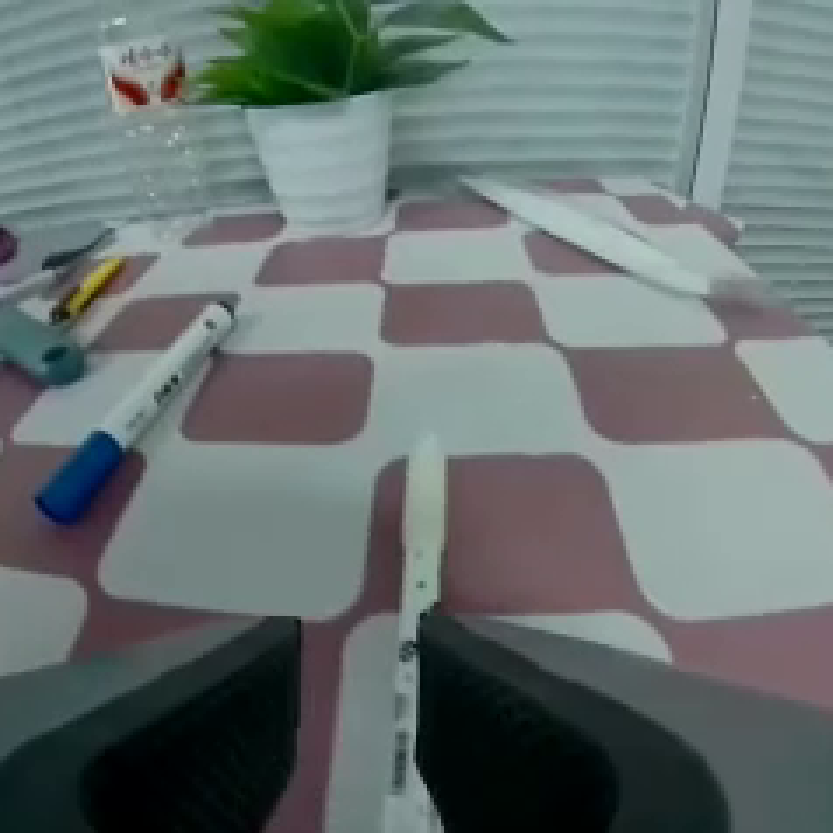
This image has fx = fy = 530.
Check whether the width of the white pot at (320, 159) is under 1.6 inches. No
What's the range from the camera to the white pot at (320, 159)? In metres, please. 0.342 metres
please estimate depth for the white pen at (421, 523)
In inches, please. 6.4 inches
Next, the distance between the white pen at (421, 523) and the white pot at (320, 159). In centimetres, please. 26.3 centimetres
